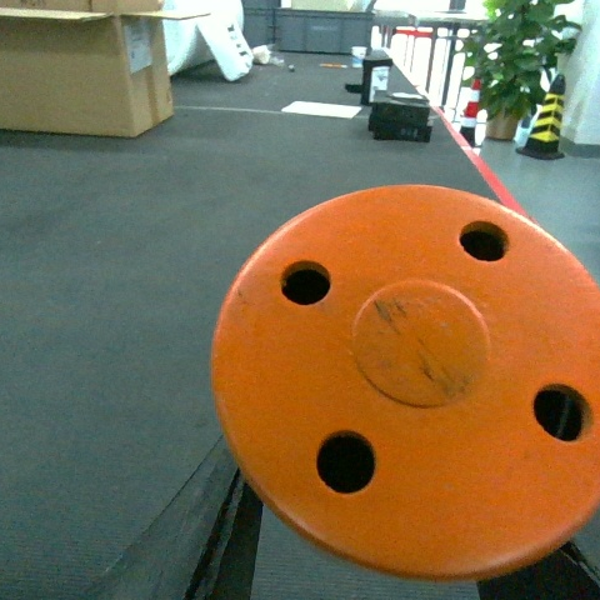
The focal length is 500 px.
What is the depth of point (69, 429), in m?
0.402
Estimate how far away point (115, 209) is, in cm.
79.9
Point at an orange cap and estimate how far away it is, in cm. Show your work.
Pixel: (423, 376)
Edge pixels: (421, 186), (421, 576)
Size in the image = 576 - 186 = 390 px
Real size ~ 5.5 cm
Depth = focal length * real size / size in the image = 500 * 5.5 / 390 = 7.1 cm
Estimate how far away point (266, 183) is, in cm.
93.3
